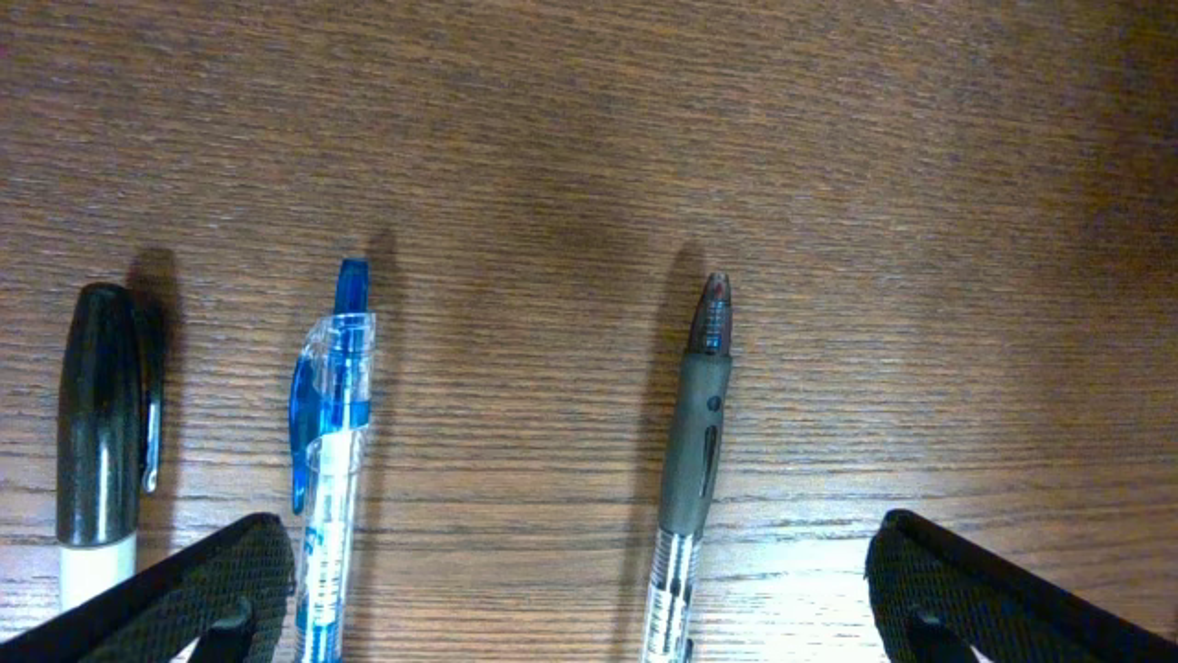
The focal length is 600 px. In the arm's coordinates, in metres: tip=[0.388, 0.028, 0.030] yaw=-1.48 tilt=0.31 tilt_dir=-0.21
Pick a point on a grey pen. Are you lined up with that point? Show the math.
Grey pen: at (696, 426)
Spot straight below the gripper: (569, 454)
Gap right in the image ≈ 0.026 m
Gap up in the image ≈ 0.009 m
Image right, in the arm's axes = (cos(yaw), sin(yaw)) = (cos(-1.48), sin(-1.48)) = (0.091, -0.996)
Image up, in the arm's axes = (-sin(yaw), cos(yaw)) = (0.996, 0.091)
Move = gap right × image right + gap up × image up = 0.026 × (0.091, -0.996) + 0.009 × (0.996, 0.091) = (0.011, -0.025) m
Goal = tip + move = (0.388, 0.028) + (0.011, -0.025) = (0.399, 0.003) m
Distance to move = √(0.011² + (-0.025)²) = 0.027 m
Lined up (within 0.02 m)? 0.027 ≥ 0.02, so no
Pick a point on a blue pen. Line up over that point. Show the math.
Blue pen: at (334, 371)
Spot straight below the gripper: (569, 454)
Gap right in the image ≈ -0.046 m
Gap up in the image ≈ 0.021 m
Image right, in the arm's axes = (cos(yaw), sin(yaw)) = (cos(-1.48), sin(-1.48)) = (0.091, -0.996)
Image up, in the arm's axes = (-sin(yaw), cos(yaw)) = (0.996, 0.091)
Move = gap right × image right + gap up × image up = -0.046 × (0.091, -0.996) + 0.021 × (0.996, 0.091) = (0.017, 0.048) m
Goal = tip + move = (0.388, 0.028) + (0.017, 0.048) = (0.405, 0.076) m
Distance to move = √(0.017² + 0.048²) = 0.051 m
Lined up already (within 0.02 m)? 0.051 ≥ 0.02, so no
